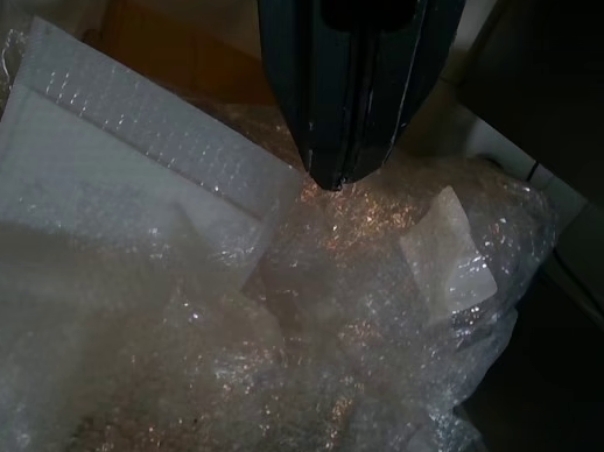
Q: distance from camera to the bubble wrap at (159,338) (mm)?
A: 306
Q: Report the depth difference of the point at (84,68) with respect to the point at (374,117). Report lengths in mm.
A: 216
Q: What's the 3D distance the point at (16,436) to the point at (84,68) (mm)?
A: 231
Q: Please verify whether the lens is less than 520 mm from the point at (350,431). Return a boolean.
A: True
